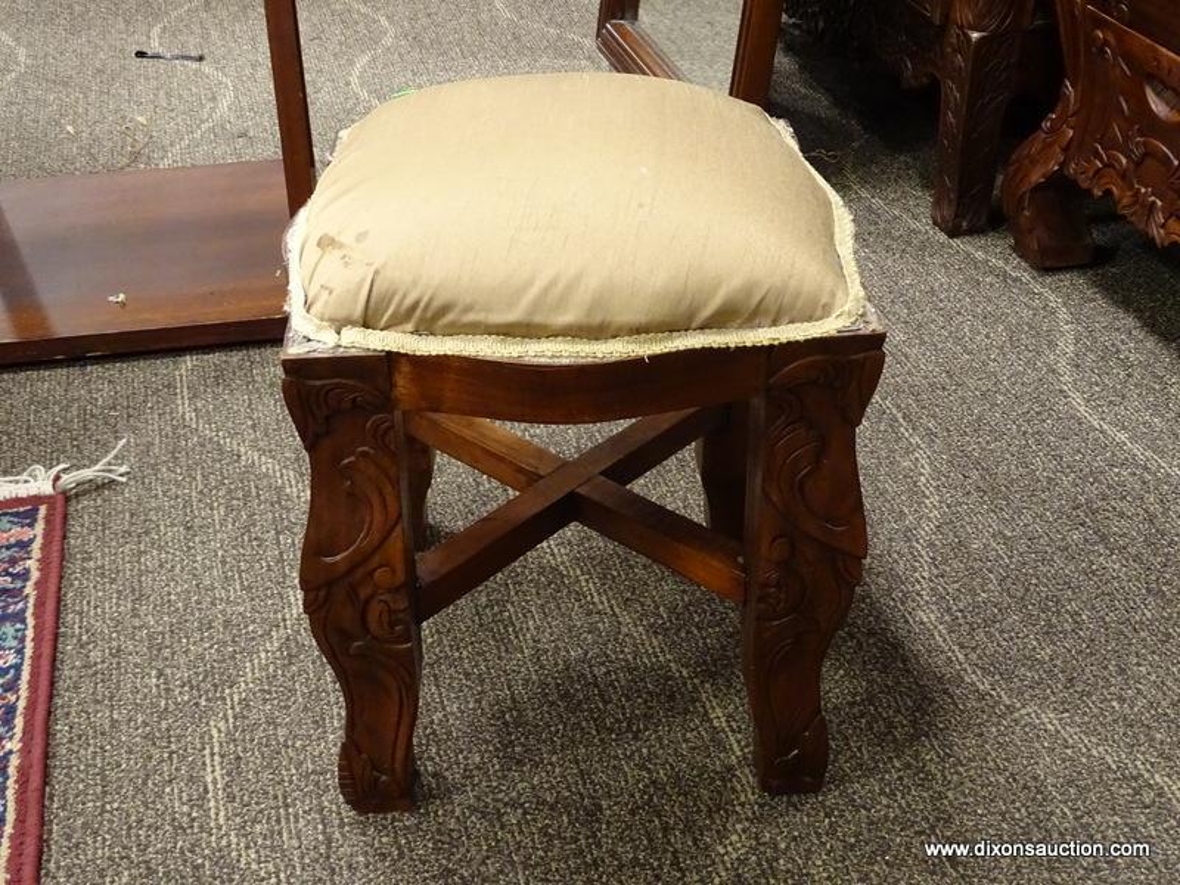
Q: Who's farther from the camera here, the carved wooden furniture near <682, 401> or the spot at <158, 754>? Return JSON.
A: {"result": "spot at <158, 754>"}
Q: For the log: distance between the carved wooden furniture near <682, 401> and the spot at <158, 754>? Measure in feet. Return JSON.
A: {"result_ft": 1.9}
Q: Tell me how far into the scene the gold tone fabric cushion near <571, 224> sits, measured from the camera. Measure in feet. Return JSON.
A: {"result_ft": 4.0}
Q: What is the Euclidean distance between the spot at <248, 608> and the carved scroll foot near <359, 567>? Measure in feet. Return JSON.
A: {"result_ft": 1.2}
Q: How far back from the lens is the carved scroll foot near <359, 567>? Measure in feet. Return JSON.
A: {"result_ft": 4.3}
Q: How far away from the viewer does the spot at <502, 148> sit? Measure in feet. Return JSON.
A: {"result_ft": 4.2}
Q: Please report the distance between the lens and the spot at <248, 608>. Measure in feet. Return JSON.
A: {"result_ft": 5.4}
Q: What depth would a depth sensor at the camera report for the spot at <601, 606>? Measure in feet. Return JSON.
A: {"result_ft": 5.4}
